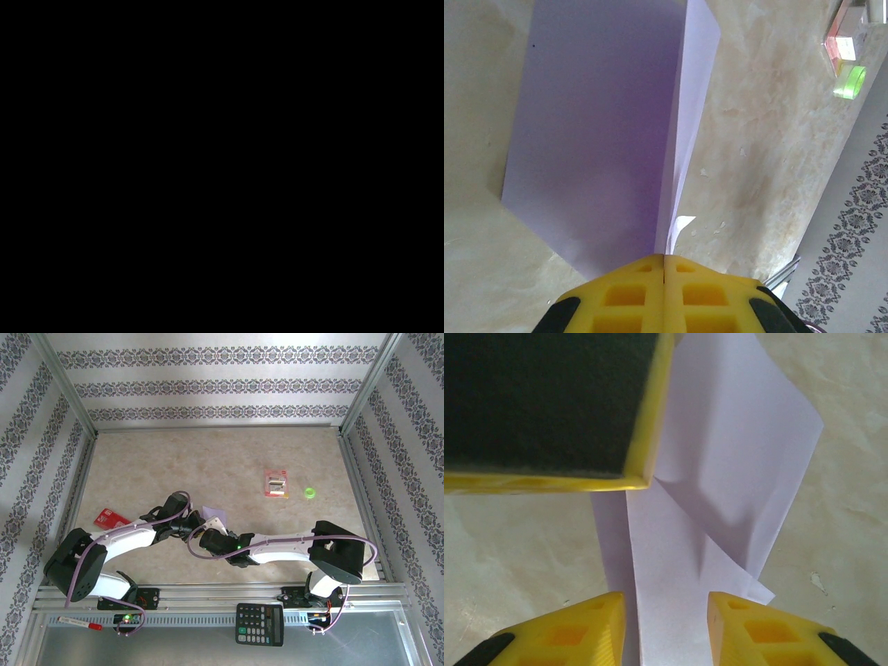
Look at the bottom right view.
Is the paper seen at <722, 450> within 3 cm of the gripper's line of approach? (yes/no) No.
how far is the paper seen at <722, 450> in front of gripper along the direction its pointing About 7.8 cm, forward only.
